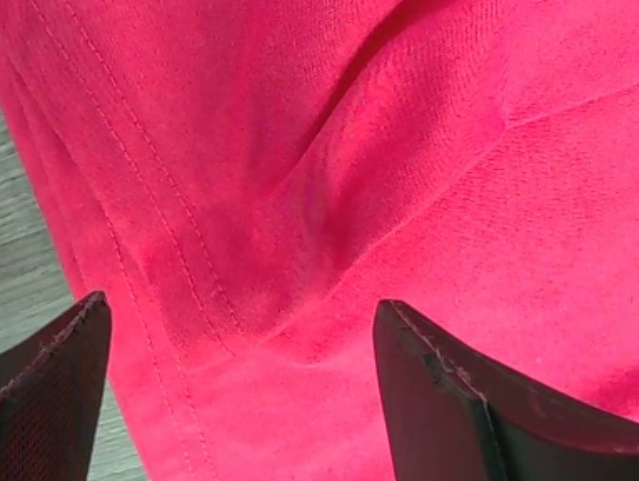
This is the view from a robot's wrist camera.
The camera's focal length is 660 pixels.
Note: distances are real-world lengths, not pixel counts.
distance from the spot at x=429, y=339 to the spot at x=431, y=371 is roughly 1 cm
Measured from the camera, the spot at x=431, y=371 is 11 cm away.
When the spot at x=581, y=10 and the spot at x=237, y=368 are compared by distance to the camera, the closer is the spot at x=581, y=10.
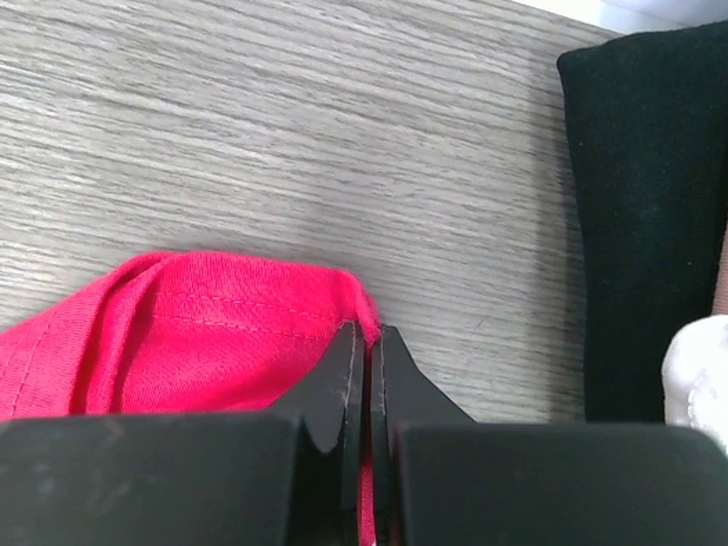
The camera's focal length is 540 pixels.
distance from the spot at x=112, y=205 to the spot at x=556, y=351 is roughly 13 cm
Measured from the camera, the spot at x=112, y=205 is 15 cm away.
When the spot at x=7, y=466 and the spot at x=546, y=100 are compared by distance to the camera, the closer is the spot at x=7, y=466.
